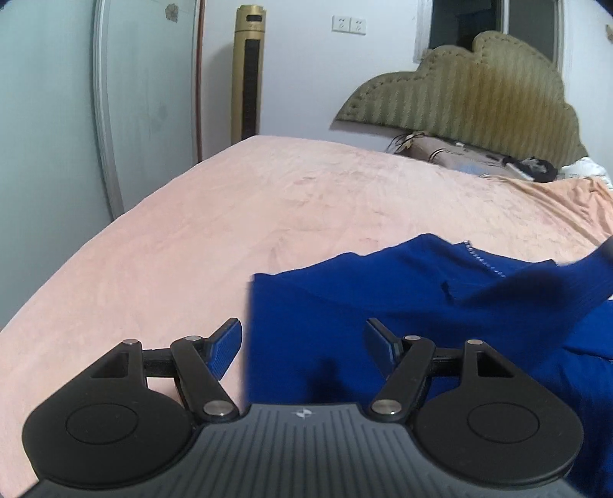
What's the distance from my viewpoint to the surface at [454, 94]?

It's about 47.7 in away.

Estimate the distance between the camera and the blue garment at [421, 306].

Its depth is about 9.9 in.

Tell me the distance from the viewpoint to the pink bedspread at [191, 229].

That's 13.1 in.

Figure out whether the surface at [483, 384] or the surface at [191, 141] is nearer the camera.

Going with the surface at [483, 384].

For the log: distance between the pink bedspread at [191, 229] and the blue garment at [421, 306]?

About 10.7 in, straight-line.

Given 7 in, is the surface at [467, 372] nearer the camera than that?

Yes.

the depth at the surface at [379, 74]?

48.2 in, roughly.

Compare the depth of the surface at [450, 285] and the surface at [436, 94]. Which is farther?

The surface at [436, 94] lies farther out.

